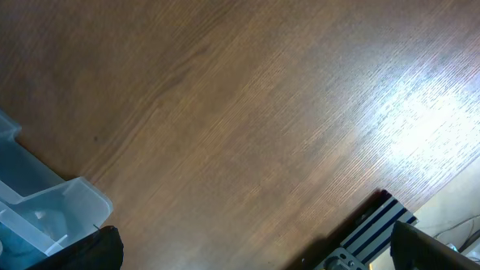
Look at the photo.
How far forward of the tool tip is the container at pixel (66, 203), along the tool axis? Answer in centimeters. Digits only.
22.1
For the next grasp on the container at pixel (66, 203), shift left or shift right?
left
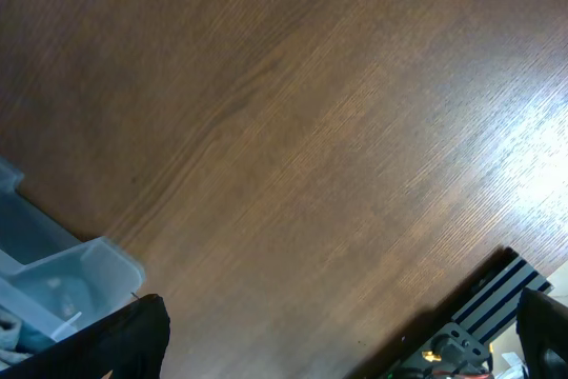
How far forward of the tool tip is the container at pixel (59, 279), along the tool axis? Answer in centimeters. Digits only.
16.9
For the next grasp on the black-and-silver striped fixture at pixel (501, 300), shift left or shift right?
right
